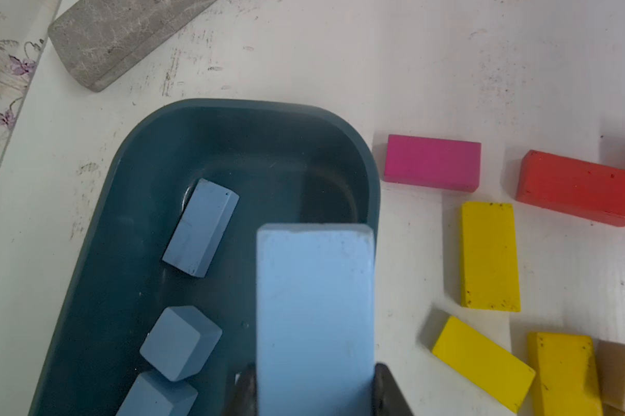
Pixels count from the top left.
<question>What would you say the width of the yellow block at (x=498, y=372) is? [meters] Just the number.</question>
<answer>0.024</answer>
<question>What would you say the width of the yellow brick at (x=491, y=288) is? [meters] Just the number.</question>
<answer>0.031</answer>
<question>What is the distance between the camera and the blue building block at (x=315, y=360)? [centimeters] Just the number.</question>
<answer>8.2</answer>
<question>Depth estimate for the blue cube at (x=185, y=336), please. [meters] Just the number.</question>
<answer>0.210</answer>
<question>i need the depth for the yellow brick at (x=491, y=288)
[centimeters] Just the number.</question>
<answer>20.2</answer>
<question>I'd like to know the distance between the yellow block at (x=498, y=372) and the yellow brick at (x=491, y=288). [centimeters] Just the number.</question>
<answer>4.2</answer>
